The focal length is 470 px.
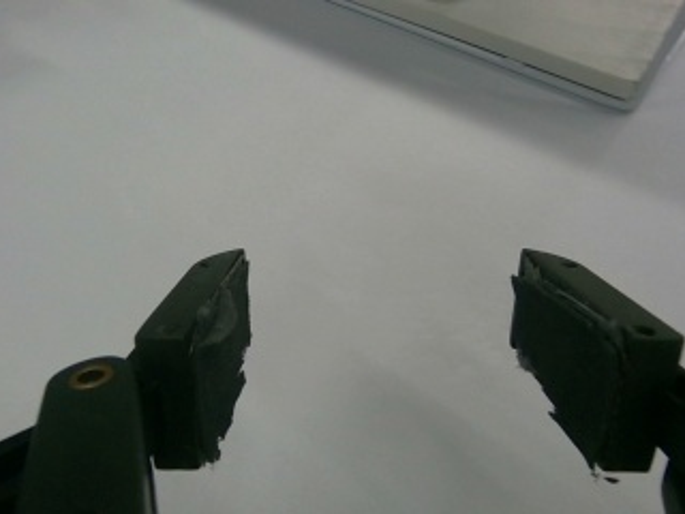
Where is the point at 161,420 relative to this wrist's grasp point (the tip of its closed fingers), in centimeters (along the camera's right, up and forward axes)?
(-3.6, -1.8, -4.2)

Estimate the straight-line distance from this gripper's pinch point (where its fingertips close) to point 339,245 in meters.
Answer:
0.08

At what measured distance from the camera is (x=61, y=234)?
0.20 meters

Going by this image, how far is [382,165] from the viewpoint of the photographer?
0.21 metres

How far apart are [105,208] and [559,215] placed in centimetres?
19.7

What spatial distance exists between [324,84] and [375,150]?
5.5 centimetres

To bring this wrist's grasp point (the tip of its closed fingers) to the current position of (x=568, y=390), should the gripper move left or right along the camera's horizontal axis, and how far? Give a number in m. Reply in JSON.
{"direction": "right", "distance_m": 0.031}

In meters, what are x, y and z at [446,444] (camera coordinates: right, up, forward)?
(0.033, -0.060, 0.148)

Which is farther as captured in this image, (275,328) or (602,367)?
(275,328)

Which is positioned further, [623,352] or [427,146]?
[427,146]

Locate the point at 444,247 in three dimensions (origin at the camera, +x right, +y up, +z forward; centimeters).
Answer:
(4.0, 0.4, 18.6)

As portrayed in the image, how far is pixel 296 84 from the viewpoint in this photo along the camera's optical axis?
245mm

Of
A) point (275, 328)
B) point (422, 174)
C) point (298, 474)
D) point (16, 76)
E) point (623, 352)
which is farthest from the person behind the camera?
point (16, 76)

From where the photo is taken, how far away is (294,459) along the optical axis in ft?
0.49

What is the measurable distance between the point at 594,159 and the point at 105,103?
0.808 feet

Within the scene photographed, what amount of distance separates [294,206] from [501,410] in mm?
114

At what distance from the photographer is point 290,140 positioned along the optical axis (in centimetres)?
22.4

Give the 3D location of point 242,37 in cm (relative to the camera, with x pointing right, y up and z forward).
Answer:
(-5.9, 12.9, 27.2)

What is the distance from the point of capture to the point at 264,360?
167mm

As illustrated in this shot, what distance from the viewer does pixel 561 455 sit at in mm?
144

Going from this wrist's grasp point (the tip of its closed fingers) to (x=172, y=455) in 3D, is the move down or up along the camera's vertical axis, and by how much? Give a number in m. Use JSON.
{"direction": "down", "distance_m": 0.024}

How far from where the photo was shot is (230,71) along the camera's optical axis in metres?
0.26

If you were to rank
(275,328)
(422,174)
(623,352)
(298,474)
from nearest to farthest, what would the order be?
1. (623,352)
2. (298,474)
3. (275,328)
4. (422,174)

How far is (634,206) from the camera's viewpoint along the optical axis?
0.19m

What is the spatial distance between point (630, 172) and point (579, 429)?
161 millimetres

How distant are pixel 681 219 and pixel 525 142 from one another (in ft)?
0.23

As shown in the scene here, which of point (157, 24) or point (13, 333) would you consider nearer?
point (13, 333)
